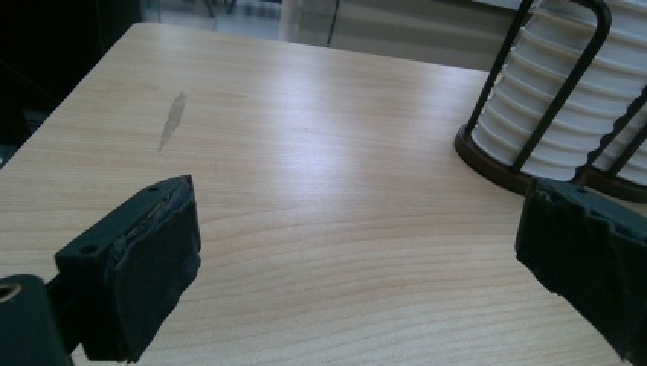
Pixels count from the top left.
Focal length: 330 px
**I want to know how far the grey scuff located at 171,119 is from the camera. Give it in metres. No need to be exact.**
0.24 m

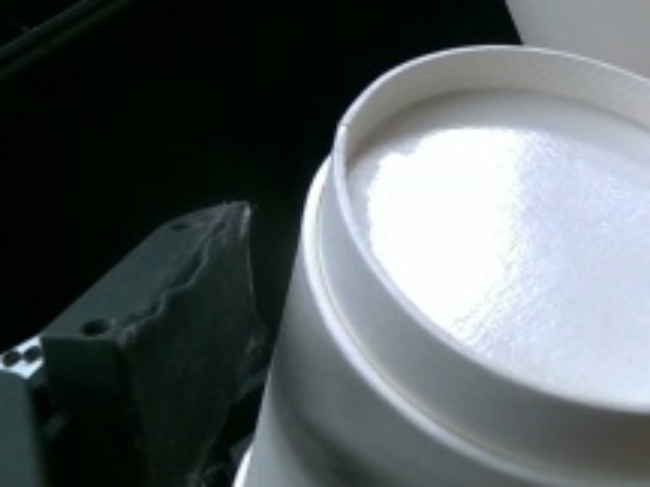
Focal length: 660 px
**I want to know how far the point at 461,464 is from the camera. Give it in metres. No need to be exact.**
0.06 m

